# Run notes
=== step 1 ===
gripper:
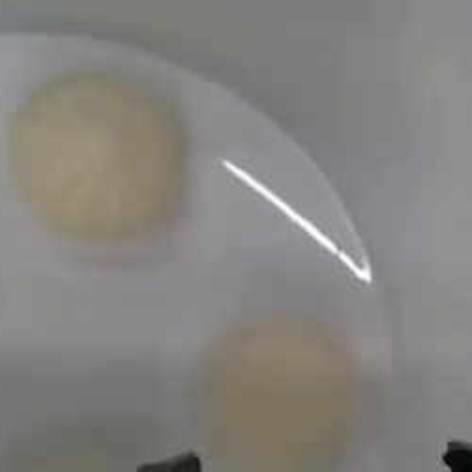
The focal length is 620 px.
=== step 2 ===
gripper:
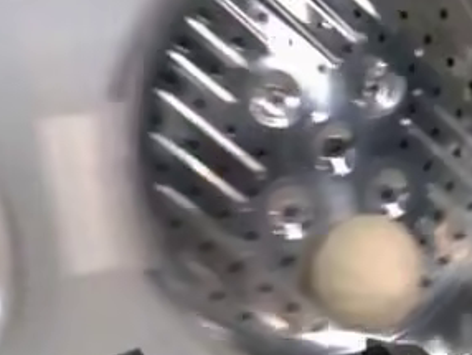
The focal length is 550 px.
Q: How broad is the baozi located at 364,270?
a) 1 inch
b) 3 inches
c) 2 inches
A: b
